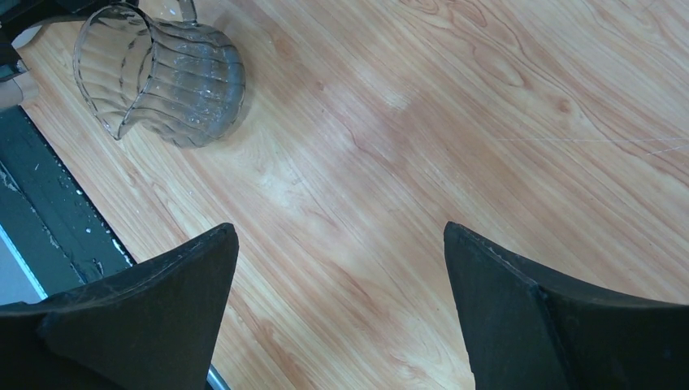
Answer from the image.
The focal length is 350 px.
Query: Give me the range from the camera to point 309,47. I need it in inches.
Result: Maybe 11.7 in.
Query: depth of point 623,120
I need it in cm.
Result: It's about 23.0 cm away.
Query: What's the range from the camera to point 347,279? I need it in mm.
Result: The camera is 290 mm from point 347,279.
